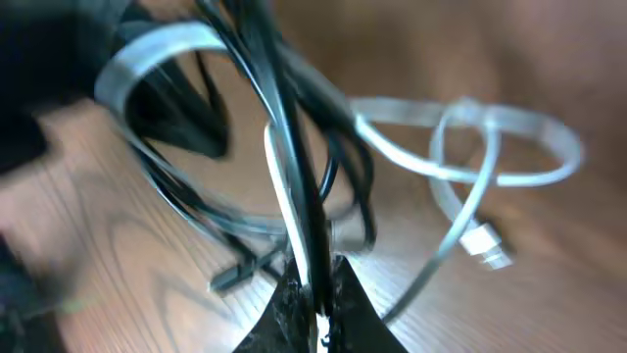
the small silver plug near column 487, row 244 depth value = 19.9 cm.
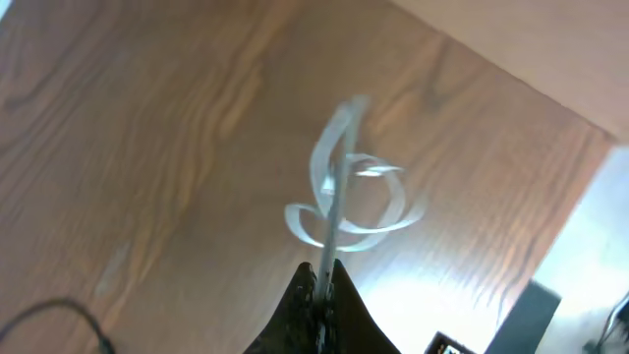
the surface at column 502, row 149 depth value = 42.6 cm.
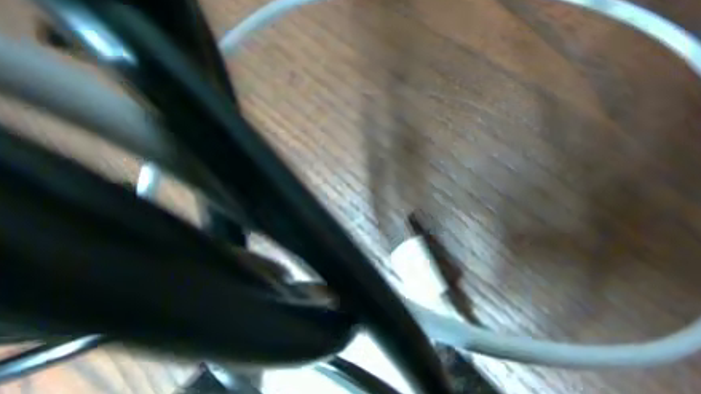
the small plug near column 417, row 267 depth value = 14.8 cm.
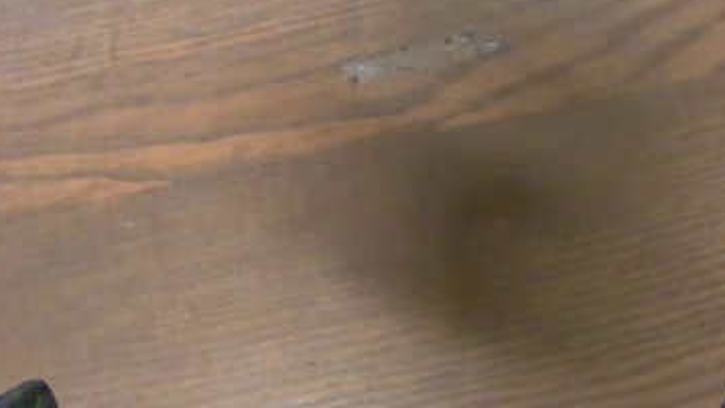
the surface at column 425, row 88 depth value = 34.3 cm.
